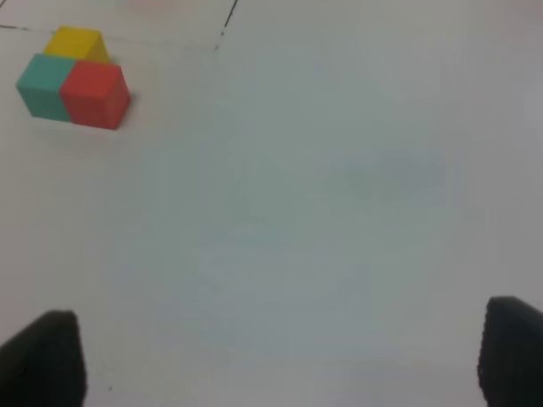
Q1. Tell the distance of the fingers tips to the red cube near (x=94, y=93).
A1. It's 354 millimeters.

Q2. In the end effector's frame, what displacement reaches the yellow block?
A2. 153 millimeters left, 16 millimeters up and 384 millimeters forward, relative to the hand.

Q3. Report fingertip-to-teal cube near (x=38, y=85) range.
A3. The teal cube near (x=38, y=85) is 381 millimeters away.

